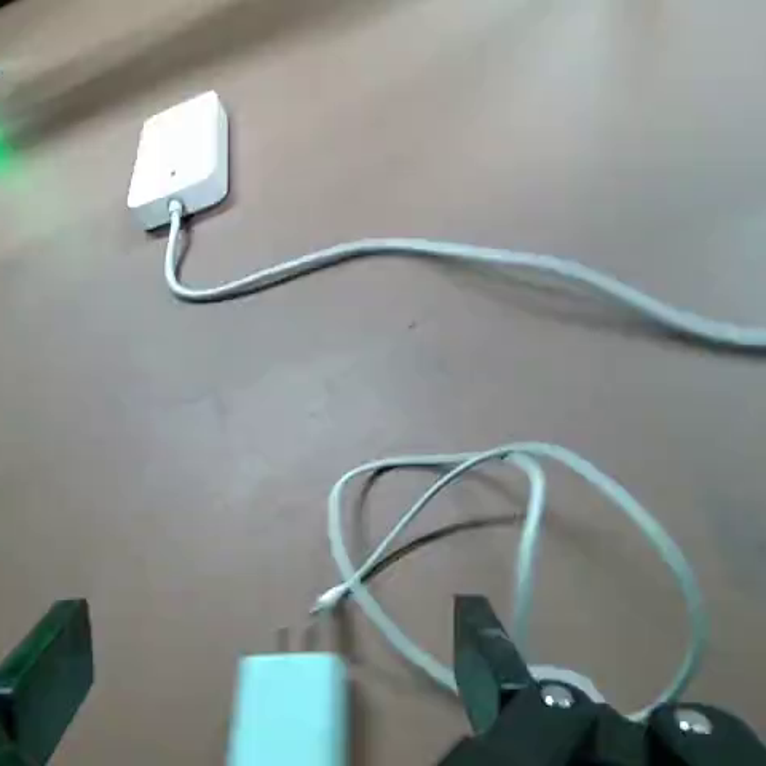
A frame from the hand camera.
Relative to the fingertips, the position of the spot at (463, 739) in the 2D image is lower.
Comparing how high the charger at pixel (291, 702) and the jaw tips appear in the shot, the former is lower.
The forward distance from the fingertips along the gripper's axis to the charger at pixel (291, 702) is 3 inches.
